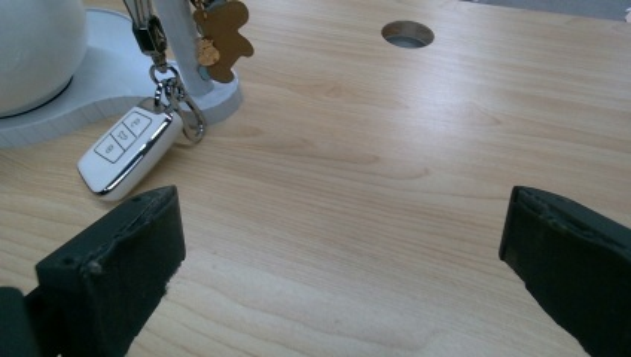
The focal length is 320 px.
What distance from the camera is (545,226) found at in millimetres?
72

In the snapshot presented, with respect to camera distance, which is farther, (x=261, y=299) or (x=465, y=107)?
(x=465, y=107)

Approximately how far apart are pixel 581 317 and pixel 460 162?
6.23 inches

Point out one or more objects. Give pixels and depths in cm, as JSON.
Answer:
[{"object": "key", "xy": [128, 152], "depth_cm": 18.6}, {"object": "small brown charm", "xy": [220, 34], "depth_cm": 20.8}]

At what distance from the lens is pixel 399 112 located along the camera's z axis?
0.243 m

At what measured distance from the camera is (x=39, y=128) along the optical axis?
22.0cm

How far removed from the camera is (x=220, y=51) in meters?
0.216

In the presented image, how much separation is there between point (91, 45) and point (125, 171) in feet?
0.538

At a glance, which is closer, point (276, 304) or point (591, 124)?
point (276, 304)

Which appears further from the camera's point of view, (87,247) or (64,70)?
(64,70)

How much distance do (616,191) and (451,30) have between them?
19.6cm

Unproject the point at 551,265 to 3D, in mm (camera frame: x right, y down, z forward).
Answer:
(53, 20, 72)

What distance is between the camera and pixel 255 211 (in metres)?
0.192

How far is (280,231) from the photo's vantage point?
0.184 metres

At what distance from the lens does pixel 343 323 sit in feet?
0.509

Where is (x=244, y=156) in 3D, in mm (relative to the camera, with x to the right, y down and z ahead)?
(-47, -14, 217)

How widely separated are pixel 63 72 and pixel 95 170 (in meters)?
0.081

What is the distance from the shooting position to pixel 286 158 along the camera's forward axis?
0.709ft
